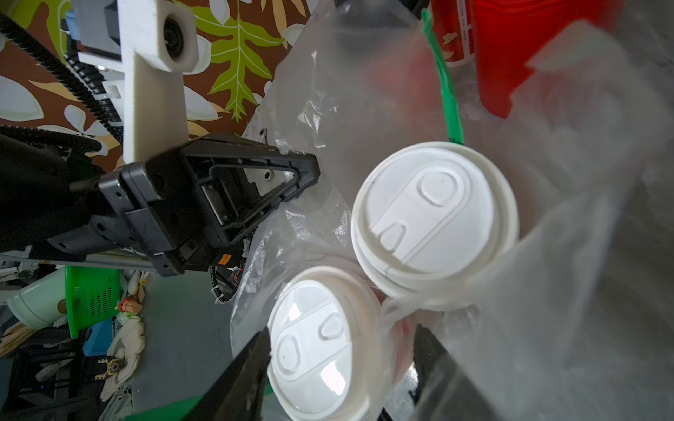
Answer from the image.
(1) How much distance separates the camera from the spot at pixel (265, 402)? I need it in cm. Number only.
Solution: 36.2
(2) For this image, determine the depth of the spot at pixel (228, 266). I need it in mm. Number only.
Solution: 456
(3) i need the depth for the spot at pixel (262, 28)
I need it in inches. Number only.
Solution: 23.1
